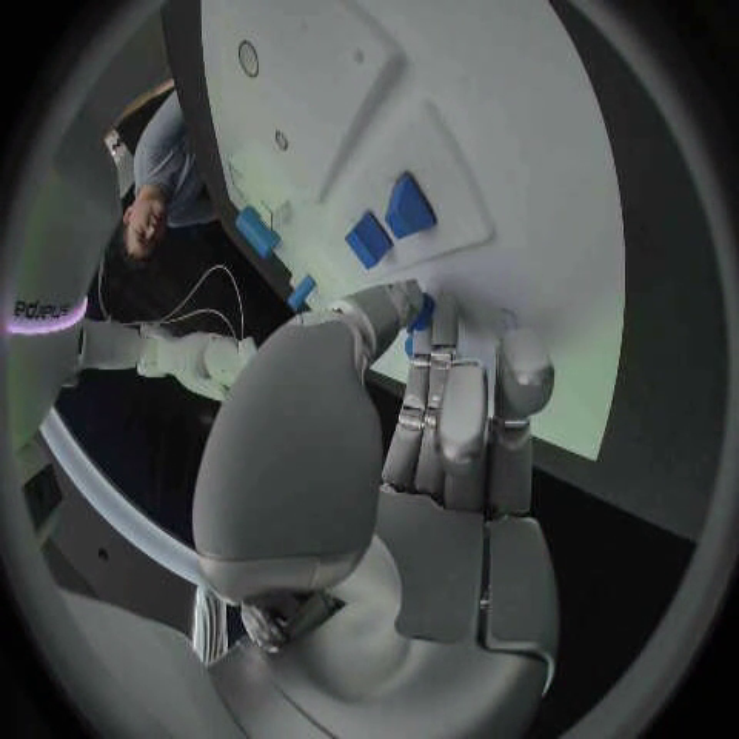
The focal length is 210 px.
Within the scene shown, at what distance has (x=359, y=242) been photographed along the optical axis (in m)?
0.107

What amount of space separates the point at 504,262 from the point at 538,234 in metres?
0.022

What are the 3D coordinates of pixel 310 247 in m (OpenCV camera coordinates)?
(-0.067, -0.105, 0.205)

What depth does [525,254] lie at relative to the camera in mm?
70

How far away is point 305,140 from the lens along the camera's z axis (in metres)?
0.089

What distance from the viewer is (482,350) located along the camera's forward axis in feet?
0.453

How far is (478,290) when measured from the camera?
106 millimetres

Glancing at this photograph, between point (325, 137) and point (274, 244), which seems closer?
point (325, 137)

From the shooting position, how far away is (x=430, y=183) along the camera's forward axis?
0.073m

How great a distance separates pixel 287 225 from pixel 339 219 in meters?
0.106

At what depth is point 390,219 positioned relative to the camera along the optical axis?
77mm

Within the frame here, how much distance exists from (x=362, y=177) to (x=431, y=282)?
0.220 feet

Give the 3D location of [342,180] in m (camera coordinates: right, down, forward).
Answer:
(-0.018, -0.094, 0.109)

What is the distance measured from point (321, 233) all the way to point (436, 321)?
0.124 metres

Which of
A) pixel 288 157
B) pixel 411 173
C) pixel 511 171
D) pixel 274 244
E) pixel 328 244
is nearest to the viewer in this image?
pixel 511 171

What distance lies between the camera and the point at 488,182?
0.061 meters

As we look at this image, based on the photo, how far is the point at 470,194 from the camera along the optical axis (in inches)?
2.61

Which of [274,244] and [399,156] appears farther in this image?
[274,244]

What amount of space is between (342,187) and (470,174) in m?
0.082

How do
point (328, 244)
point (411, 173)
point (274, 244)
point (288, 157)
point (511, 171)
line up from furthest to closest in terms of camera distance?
point (274, 244) > point (328, 244) > point (288, 157) > point (411, 173) > point (511, 171)

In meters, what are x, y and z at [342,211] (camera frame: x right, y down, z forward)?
(-0.020, -0.087, 0.128)

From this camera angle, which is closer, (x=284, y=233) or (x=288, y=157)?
(x=288, y=157)
